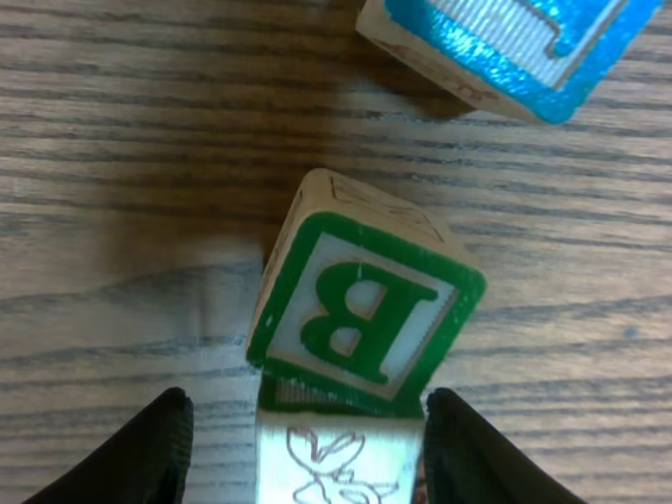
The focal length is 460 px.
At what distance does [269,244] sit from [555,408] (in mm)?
82

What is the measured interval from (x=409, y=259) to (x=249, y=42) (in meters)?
0.051

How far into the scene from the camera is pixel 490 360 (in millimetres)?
111

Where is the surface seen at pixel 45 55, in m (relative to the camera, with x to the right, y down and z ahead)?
(-0.055, -0.038, 0.082)

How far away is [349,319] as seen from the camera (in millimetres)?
70

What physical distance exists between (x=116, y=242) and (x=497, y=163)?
82 mm

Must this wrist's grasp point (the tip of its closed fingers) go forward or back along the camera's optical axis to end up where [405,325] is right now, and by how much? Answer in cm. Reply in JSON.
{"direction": "back", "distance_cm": 2.4}

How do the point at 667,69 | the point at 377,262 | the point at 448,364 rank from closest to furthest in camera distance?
the point at 377,262, the point at 667,69, the point at 448,364

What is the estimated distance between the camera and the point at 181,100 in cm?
8.6

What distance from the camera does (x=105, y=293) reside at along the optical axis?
101 mm

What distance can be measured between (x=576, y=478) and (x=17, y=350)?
0.148m

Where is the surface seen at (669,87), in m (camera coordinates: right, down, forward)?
(0.062, -0.031, 0.090)

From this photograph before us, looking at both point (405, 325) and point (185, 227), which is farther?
point (185, 227)

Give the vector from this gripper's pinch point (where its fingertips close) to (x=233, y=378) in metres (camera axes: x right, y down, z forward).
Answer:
(-0.017, -0.003, 0.016)

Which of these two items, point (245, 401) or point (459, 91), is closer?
point (459, 91)

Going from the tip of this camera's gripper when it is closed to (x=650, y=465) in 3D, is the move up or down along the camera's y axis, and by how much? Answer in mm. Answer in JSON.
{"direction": "down", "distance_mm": 22}

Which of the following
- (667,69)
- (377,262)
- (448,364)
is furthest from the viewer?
(448,364)

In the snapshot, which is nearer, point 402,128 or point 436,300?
point 436,300

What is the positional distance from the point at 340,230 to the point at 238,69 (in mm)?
42

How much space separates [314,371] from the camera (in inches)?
2.87

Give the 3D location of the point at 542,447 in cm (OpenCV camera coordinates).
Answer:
(5.3, 5.1, 12.1)

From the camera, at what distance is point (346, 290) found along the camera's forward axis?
0.223 feet

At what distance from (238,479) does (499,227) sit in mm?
94

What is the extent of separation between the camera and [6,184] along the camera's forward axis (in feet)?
0.297

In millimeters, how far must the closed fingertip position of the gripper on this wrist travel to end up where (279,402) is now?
18

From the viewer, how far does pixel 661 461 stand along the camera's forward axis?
0.408ft

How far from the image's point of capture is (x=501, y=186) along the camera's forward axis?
0.095 metres
